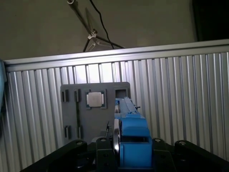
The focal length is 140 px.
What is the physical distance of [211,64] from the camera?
41.8cm

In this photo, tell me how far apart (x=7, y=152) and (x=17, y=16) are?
4.120 feet

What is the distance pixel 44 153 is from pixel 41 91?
19.0 cm

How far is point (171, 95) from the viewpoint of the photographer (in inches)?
16.60

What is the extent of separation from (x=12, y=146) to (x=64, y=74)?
274 mm

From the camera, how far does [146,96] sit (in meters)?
0.422

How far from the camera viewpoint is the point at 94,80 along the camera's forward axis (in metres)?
0.421

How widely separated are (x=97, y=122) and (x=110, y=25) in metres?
0.977

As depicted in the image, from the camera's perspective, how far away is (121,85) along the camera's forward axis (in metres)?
0.416

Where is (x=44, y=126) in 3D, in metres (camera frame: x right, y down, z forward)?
(-0.212, 0.116, 0.426)

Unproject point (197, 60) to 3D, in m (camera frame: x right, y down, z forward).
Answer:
(0.248, -0.083, 0.418)

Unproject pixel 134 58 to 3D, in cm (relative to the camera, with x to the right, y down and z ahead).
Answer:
(5.8, -8.7, 41.9)

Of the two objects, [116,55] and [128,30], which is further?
[128,30]

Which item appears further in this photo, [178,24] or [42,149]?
[178,24]

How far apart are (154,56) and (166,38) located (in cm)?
87.1

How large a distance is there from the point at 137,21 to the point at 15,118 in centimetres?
110.1

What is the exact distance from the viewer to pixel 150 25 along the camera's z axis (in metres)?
1.170

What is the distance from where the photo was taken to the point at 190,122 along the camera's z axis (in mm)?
426

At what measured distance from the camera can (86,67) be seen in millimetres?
423

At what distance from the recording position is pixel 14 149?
0.429m
